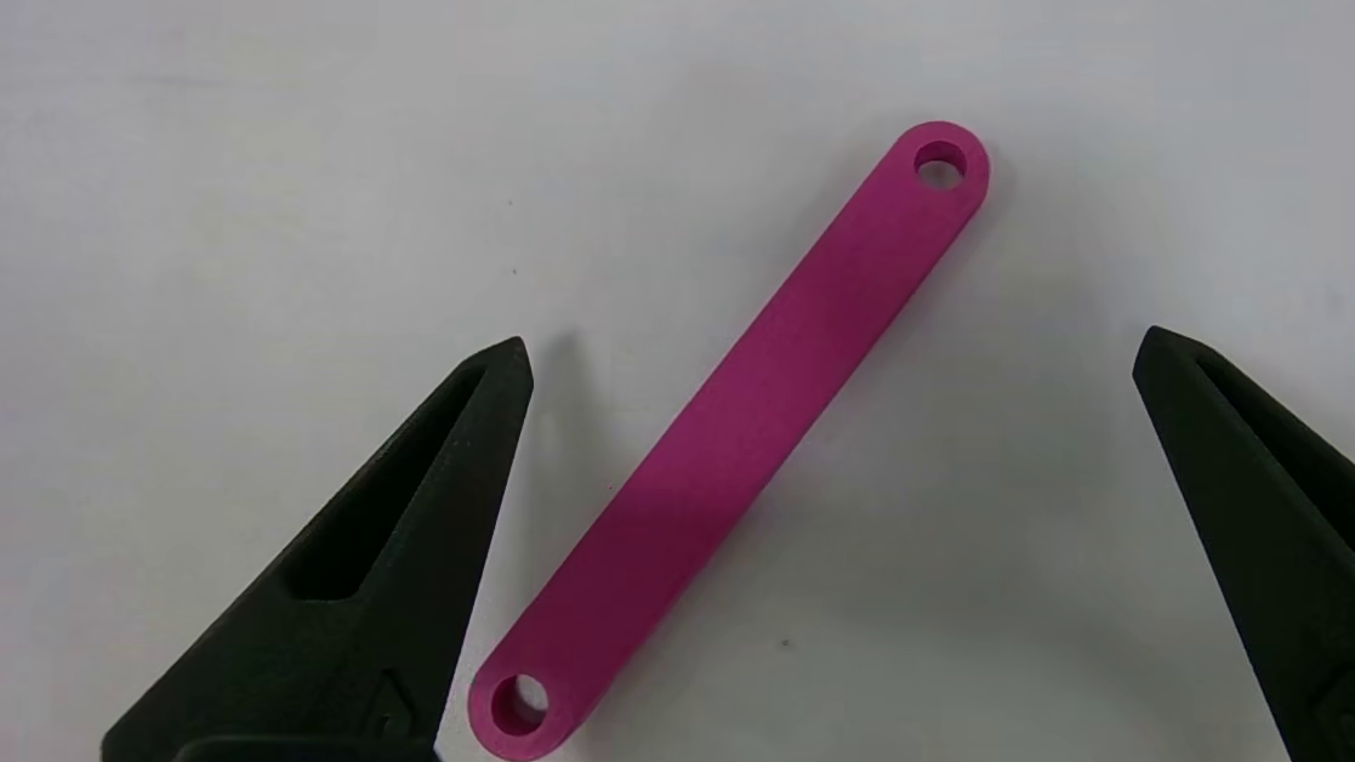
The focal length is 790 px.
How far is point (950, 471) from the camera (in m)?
0.133
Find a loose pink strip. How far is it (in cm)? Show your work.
Pixel: (730, 437)
Edge pixels: (488, 750), (972, 133)
Apparent span = sqrt((972 - 488)^2 + (750 - 133)^2) = 784 px
Physical span: about 12.8 cm
Distance = focal length * physical span / apparent span = 790 * 12.8 / 784 = 12.9 cm
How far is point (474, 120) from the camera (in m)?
0.151
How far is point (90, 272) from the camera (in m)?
0.151
